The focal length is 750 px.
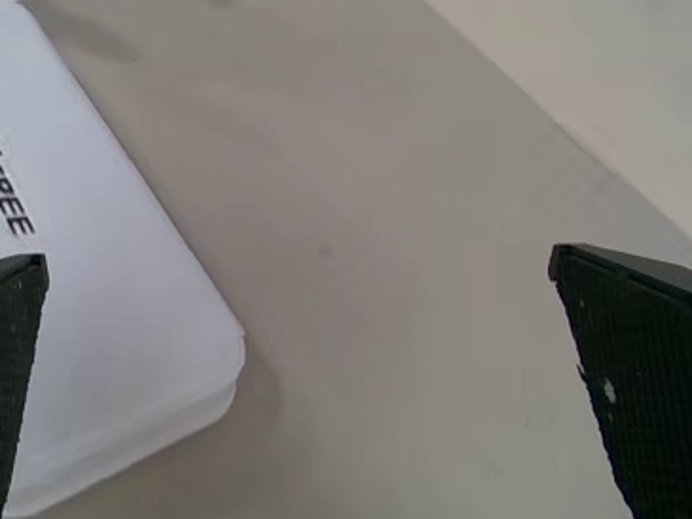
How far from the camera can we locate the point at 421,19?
39.1 cm

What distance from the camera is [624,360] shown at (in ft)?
0.293

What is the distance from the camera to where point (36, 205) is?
229 millimetres

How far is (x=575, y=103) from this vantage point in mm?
378

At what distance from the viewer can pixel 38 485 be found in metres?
0.179

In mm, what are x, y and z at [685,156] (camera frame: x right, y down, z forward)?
(158, -49, 372)

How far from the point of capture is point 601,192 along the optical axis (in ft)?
1.114

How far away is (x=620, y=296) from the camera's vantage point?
0.090 metres

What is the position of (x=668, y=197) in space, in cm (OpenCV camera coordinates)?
(14.0, -2.8, 34.9)

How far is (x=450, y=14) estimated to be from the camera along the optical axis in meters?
0.401

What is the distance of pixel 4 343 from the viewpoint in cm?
8.2

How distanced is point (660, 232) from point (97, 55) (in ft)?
0.815

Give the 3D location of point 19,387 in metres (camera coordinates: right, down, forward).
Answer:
(-0.040, 0.016, 0.088)
